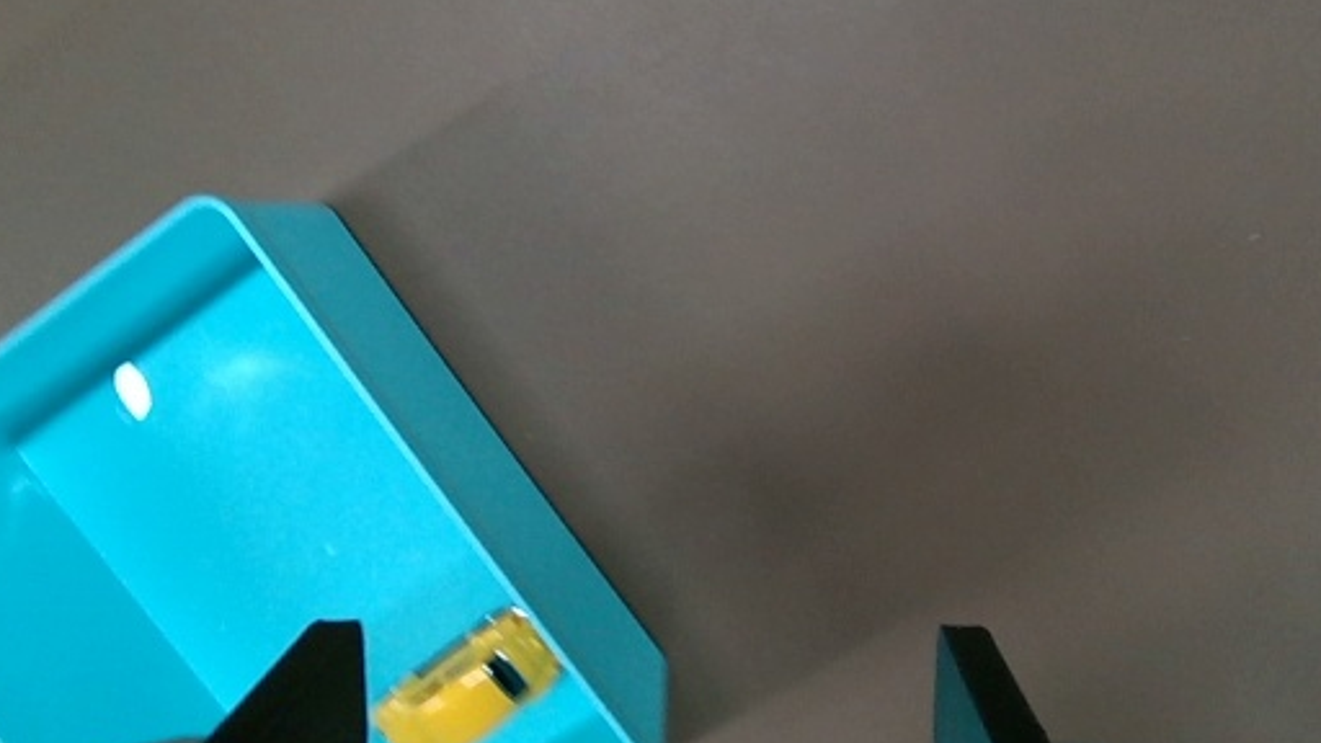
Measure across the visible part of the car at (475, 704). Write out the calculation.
Actual span ≈ 4.7 cm
Endpoints: (441, 657), (496, 732)
Span in pixels = sqrt((496 - 441)^2 + (732 - 657)^2) = 93 px
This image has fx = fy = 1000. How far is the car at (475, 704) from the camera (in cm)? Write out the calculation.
Distance from the camera = focal length * actual span / span in pixels = 1000 * 4.7 / 93 = 50.5 cm
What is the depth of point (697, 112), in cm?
47.5
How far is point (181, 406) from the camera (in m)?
0.52
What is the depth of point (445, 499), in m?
0.41
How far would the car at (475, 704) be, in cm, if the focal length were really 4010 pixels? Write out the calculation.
Distance from the camera = focal length * actual span / span in pixels = 4010 * 4.7 / 93 = 202.7 cm
